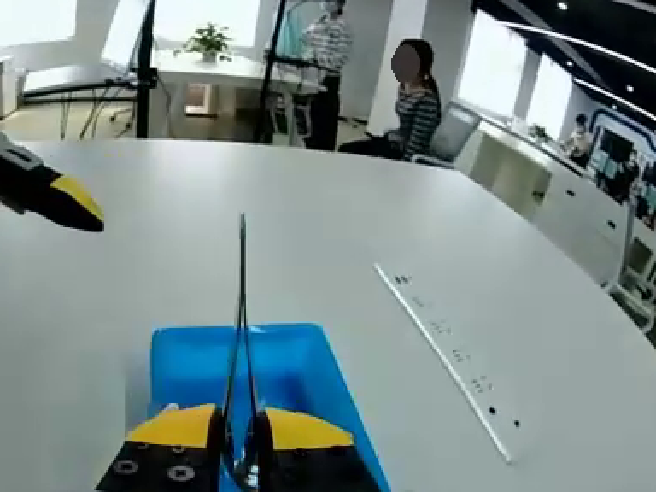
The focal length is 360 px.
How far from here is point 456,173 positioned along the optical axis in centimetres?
103.6

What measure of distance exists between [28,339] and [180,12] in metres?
4.20

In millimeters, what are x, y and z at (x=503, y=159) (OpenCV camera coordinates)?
(1557, -721, 2822)

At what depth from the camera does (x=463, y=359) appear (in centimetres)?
34.9

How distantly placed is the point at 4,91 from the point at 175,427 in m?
4.39

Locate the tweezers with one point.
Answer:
(243, 308)

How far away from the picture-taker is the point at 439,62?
3.70 meters

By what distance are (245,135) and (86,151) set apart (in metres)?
2.23

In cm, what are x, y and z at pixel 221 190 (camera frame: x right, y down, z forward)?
(-16.1, -8.6, 52.9)

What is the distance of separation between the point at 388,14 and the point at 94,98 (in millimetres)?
3766

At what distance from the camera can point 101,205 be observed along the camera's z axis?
0.41 m

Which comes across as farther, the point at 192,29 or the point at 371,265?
the point at 192,29

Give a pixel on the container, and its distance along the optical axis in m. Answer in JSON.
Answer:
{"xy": [294, 359], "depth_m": 0.264}

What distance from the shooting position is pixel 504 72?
14.679ft

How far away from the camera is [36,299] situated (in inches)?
9.72

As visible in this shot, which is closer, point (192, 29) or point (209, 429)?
point (209, 429)

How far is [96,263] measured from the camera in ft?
1.03

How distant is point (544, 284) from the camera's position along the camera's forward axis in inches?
22.08

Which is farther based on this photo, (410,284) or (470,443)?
(410,284)
